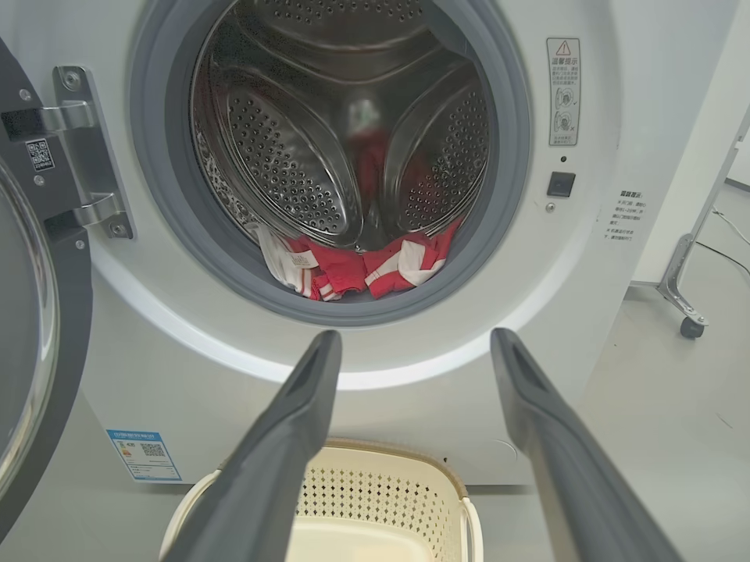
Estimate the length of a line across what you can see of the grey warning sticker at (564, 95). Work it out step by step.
Real size ~ 7.8 cm
Endpoints: (563, 37), (565, 146)
Size in the image = sqrt((565 - 563)**2 + (146 - 37)**2) = 109 px
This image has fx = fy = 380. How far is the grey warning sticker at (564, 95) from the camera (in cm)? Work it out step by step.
Distance = focal length * real size / size in the image = 380 * 7.8 / 109 = 27.2 cm
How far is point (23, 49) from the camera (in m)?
0.243
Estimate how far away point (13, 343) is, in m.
0.203
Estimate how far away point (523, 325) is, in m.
0.378
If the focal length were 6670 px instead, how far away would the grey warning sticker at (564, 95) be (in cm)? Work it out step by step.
Distance = focal length * real size / size in the image = 6670 * 7.8 / 109 = 477.3 cm
